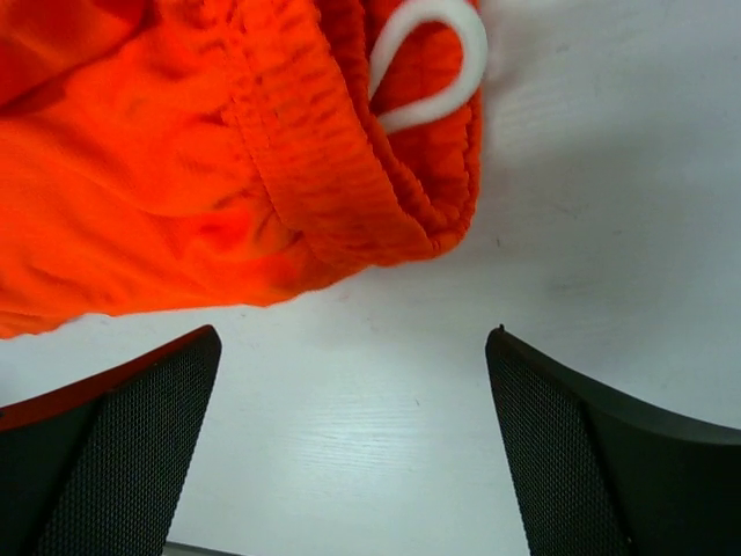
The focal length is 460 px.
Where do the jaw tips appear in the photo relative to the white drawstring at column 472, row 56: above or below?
The jaw tips appear below the white drawstring at column 472, row 56 in the photo.
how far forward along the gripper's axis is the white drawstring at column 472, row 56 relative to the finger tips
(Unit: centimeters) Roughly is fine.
5cm or so.
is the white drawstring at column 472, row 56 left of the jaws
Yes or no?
no
